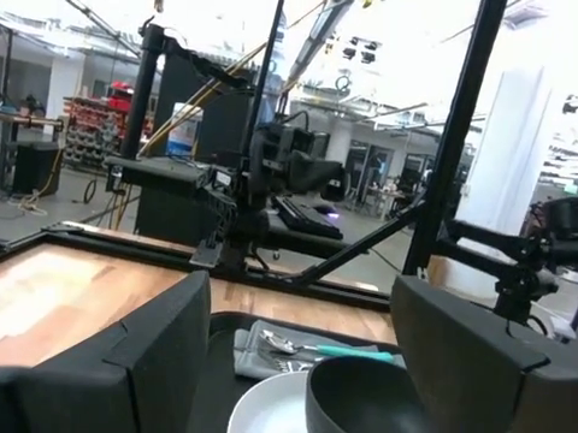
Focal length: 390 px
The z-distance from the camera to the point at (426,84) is 468.4 centimeters.
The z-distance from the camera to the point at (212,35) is 408.2 centimeters.
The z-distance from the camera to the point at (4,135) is 342.9 centimeters.
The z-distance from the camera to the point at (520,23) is 353.1 centimeters.
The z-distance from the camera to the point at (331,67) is 482.7 centimeters.
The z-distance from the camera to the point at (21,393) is 3.4 centimeters.
